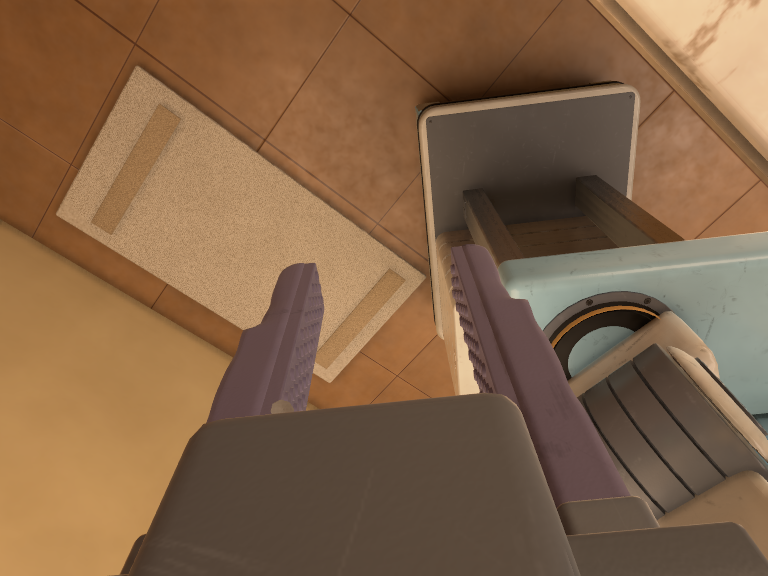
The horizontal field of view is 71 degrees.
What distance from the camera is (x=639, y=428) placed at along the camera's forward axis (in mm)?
342

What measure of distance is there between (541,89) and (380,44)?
1.551 ft

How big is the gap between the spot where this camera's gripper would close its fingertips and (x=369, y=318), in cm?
167.1

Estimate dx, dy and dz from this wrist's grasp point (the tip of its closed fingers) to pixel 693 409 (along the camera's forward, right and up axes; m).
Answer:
(0.157, 0.187, -0.077)

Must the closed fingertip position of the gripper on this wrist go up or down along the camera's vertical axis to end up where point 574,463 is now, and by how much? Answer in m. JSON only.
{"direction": "down", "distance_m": 0.030}

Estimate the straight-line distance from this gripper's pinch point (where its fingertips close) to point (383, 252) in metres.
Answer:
1.569

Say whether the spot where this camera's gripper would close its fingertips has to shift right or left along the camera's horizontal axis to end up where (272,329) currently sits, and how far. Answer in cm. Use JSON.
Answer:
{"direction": "left", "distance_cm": 2.7}

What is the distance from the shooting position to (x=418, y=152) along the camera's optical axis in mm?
1611

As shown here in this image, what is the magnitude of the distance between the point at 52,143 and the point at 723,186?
2.032 m

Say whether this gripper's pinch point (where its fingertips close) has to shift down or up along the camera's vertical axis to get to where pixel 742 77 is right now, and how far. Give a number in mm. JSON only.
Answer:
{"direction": "up", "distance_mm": 262}

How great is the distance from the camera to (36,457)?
1222 mm

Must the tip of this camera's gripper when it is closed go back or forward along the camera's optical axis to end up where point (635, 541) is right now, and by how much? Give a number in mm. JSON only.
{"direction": "back", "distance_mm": 110}

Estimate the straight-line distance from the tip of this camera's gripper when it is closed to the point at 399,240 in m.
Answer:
1.576

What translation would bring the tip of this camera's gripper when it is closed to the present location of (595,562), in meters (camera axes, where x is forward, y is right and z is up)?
(-0.112, 0.022, -0.032)

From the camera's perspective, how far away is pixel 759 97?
2.258 ft

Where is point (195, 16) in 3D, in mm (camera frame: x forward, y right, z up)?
(1443, -505, 727)

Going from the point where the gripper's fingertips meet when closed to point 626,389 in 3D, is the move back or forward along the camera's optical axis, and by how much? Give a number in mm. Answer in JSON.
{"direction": "forward", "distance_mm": 191}

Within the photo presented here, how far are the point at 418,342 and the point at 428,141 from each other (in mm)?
779

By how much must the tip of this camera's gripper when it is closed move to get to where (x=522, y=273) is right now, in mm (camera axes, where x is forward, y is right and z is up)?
(277, 114, 9)

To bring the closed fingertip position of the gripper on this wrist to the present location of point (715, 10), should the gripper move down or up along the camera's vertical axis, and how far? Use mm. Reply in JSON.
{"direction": "up", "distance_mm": 328}
